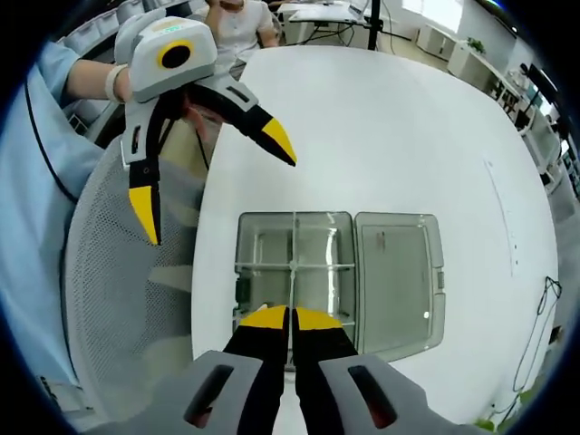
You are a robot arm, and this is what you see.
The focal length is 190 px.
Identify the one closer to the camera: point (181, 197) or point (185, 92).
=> point (185, 92)
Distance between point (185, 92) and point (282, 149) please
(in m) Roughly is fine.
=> about 0.12 m
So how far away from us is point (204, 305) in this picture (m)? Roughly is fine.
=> about 0.21 m
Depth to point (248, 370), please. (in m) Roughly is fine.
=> about 0.05 m
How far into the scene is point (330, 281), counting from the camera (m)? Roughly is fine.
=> about 0.21 m
